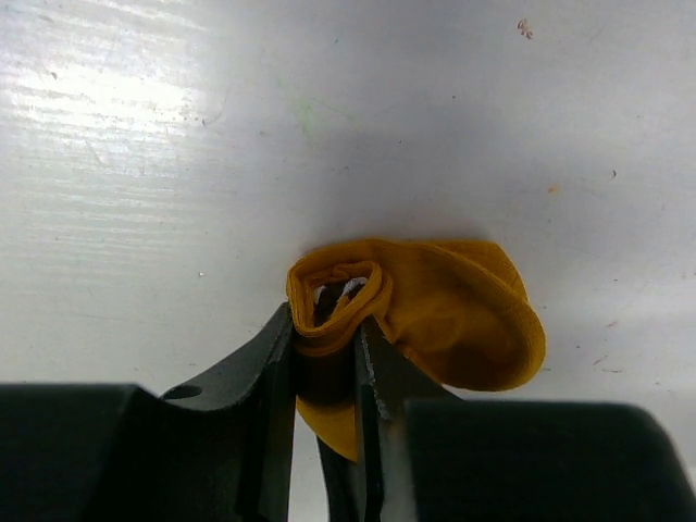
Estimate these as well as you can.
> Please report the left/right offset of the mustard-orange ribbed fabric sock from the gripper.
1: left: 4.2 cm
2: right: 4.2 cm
2
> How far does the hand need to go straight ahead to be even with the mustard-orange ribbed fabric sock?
0.8 cm
